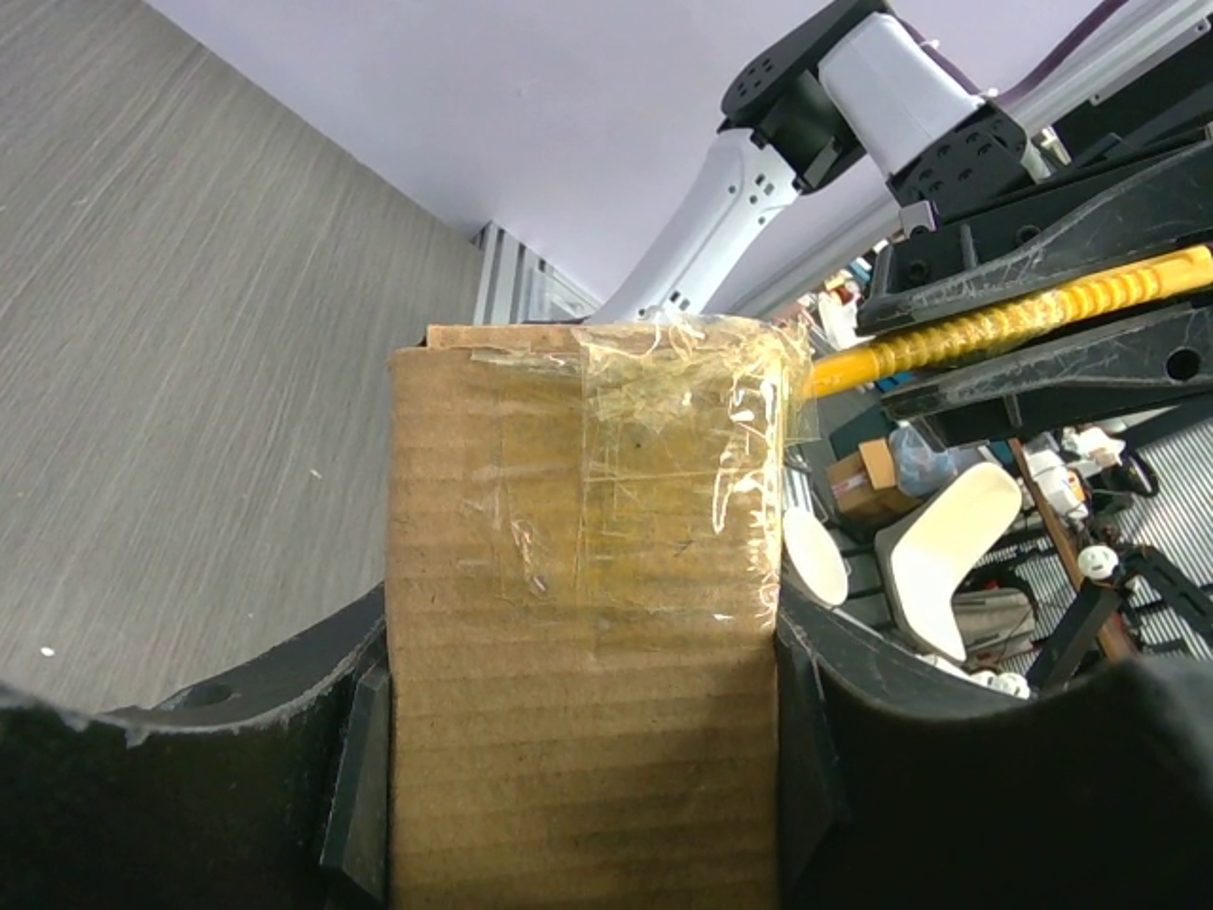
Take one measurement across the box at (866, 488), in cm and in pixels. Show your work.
Real span ~ 27.7 cm
Edges: (839, 504), (895, 473)
Span in the image = sqrt((895 - 839)**2 + (504 - 473)**2) = 64 px
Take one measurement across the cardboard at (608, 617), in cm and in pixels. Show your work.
Real span ~ 4.9 cm
Edges: (389, 617), (772, 617)
Span in the image = 772 - 389 = 383 px
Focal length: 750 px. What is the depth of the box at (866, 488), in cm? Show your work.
Depth = focal length * real span / span in the image = 750 * 27.7 / 64 = 324.6 cm
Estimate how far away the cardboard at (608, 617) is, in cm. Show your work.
Depth = focal length * real span / span in the image = 750 * 4.9 / 383 = 9.6 cm
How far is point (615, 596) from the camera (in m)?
0.095
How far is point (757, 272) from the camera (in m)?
0.861
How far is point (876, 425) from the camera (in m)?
3.589
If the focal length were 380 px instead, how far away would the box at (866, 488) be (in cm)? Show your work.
Depth = focal length * real span / span in the image = 380 * 27.7 / 64 = 164.5 cm
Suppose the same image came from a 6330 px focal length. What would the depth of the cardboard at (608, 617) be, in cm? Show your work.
Depth = focal length * real span / span in the image = 6330 * 4.9 / 383 = 81.0 cm
